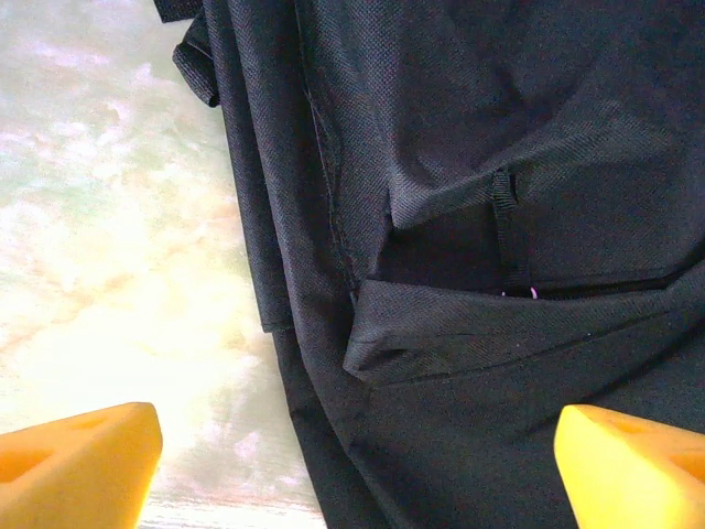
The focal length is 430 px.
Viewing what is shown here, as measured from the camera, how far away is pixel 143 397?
203 mm

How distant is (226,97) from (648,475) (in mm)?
191

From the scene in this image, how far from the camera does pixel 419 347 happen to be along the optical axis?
0.608 feet

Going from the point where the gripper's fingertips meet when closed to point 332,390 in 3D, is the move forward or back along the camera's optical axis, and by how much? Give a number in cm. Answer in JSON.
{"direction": "forward", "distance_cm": 10.6}

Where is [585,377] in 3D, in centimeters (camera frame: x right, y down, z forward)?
(12.3, 6.0, 22.7)

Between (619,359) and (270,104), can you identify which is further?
(619,359)

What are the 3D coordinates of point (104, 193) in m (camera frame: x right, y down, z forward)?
(-0.116, -0.033, 0.200)

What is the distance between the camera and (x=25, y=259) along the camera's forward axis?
7.49 inches

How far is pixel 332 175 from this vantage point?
0.187 m

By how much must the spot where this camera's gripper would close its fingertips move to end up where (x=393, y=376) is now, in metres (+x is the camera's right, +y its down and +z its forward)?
(0.018, 0.023, 0.110)

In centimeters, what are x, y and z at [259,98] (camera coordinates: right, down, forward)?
(-3.8, -6.7, 17.5)

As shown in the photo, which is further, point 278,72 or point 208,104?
point 208,104

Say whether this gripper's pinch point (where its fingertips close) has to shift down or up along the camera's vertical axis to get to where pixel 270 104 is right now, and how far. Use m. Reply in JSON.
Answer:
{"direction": "up", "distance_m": 0.095}

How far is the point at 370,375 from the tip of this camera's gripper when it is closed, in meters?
0.101

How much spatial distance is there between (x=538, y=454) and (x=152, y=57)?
283 millimetres

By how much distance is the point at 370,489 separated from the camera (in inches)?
8.73

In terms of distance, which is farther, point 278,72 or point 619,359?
point 619,359

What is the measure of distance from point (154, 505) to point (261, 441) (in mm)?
56

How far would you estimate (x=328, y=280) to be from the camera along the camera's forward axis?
0.606 feet

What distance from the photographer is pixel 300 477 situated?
22.5 centimetres

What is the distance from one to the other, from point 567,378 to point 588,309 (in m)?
0.056

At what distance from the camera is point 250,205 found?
19.9 centimetres

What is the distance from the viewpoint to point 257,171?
0.196 metres

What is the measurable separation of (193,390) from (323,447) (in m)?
0.071

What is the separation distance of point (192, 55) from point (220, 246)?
89 mm
